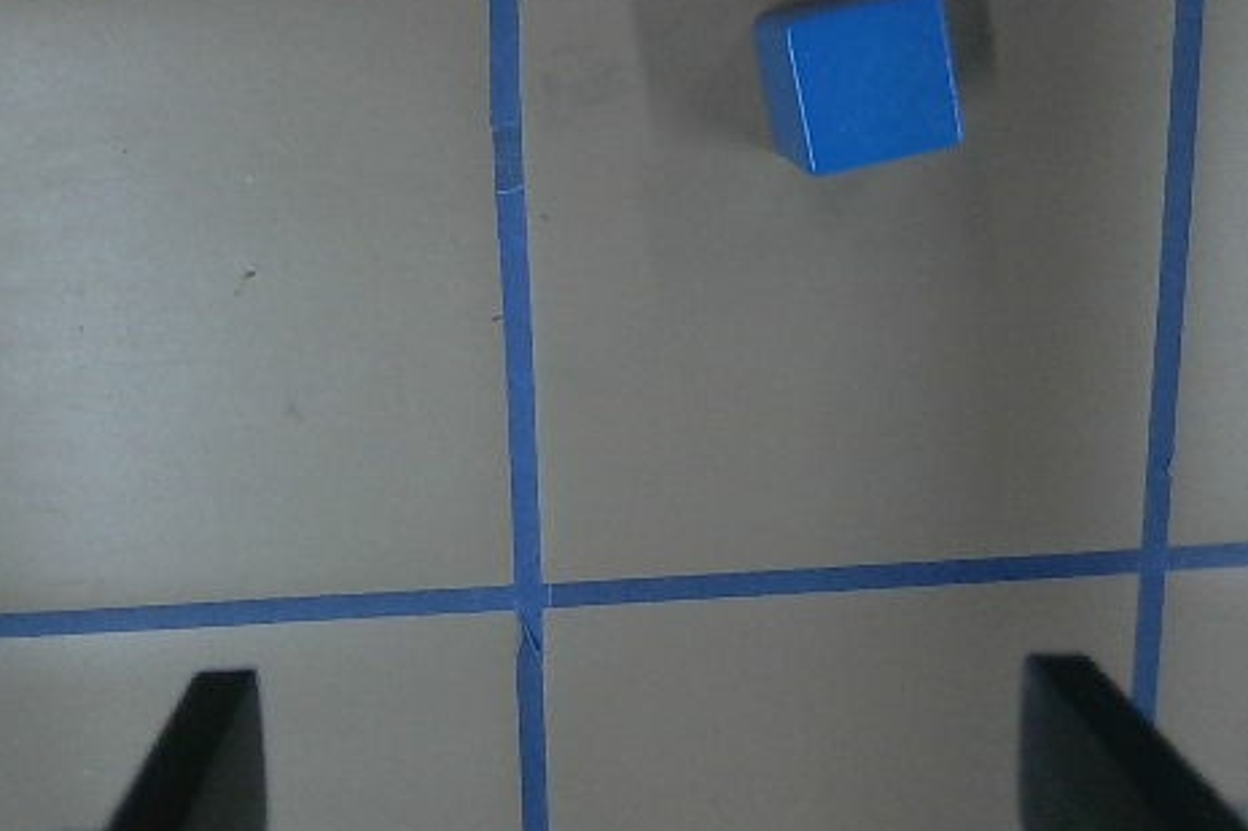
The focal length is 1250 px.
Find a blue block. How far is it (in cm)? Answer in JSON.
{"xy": [862, 90], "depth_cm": 38.5}
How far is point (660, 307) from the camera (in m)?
0.449
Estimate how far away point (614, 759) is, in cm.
48.6
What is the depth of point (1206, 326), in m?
0.458
